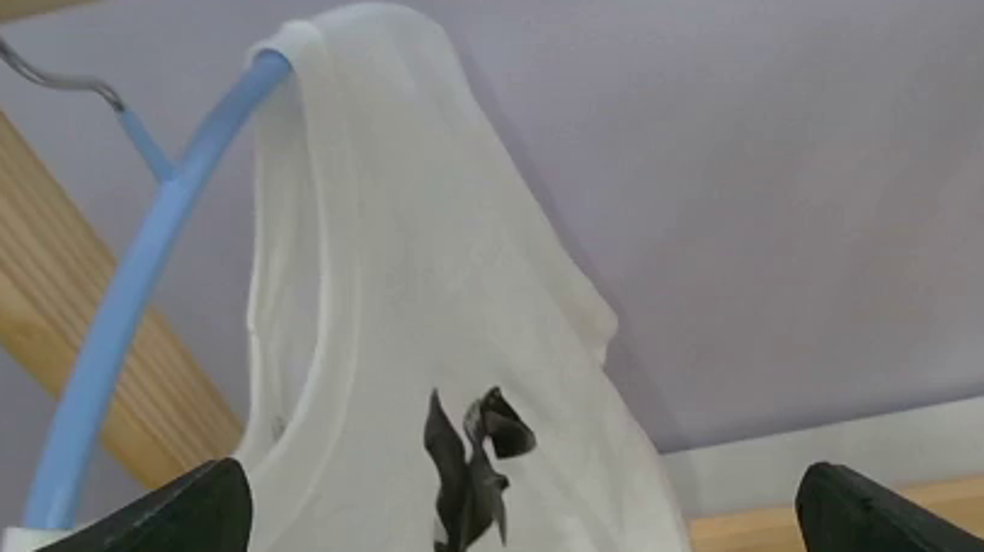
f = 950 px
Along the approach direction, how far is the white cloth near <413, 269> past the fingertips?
7.6 inches along the approach axis.
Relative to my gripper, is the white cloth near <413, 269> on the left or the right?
Left, as far as I can tell.
